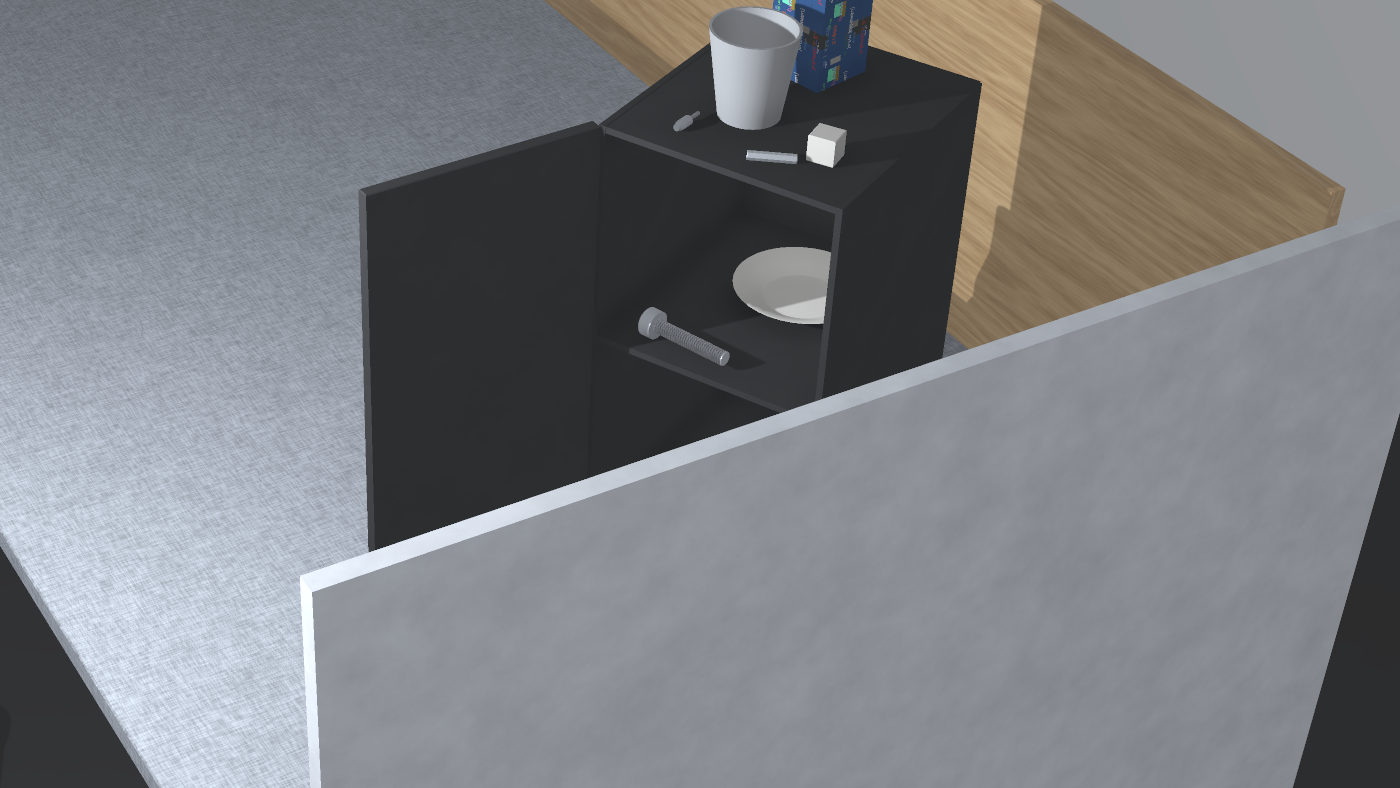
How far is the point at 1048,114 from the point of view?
113.48 inches

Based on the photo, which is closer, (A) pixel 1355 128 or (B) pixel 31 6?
(B) pixel 31 6

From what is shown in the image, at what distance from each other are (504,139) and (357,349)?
0.535 m

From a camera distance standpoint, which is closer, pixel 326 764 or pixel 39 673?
pixel 326 764

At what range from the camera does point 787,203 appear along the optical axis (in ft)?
8.634

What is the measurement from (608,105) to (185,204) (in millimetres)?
624

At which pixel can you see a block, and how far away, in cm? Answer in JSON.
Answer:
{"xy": [826, 145], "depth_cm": 226.0}

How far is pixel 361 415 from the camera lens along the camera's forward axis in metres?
2.736

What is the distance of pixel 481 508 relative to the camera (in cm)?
248.6

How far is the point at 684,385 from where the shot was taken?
2.694 metres

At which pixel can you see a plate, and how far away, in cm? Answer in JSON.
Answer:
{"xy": [785, 283], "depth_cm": 254.5}

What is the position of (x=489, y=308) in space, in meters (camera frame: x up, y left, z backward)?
(0.084, 0.207, -2.346)

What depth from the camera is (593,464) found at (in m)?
2.553

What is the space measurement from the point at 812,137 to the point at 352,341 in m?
0.809

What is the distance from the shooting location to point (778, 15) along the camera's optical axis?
2.323 metres

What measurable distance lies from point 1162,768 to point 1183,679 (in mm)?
124

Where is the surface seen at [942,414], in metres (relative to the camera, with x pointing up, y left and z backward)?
(-0.017, -0.197, -1.946)

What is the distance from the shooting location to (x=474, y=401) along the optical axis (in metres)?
2.400

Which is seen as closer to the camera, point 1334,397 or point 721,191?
point 1334,397
